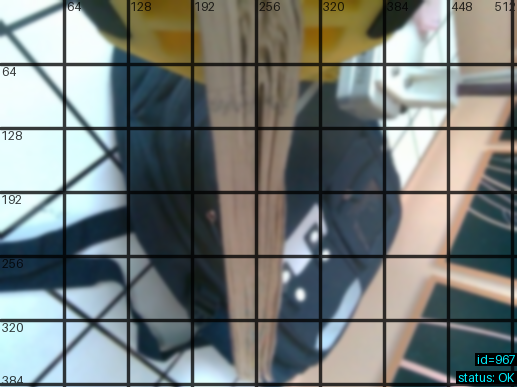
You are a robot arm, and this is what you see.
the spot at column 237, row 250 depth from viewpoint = 90 mm
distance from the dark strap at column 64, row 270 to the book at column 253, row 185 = 227 mm
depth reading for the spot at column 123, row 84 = 239 mm
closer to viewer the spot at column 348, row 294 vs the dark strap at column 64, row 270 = The dark strap at column 64, row 270
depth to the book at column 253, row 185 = 82 mm
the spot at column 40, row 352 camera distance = 239 mm
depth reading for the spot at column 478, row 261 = 508 mm
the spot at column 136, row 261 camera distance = 282 mm
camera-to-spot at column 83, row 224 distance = 247 mm
